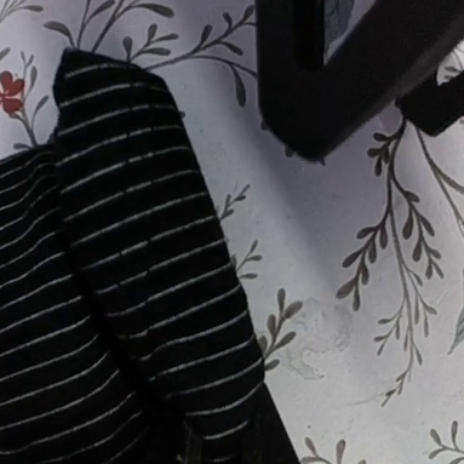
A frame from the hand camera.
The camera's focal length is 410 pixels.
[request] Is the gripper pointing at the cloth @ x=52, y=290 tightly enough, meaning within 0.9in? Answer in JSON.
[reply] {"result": false}
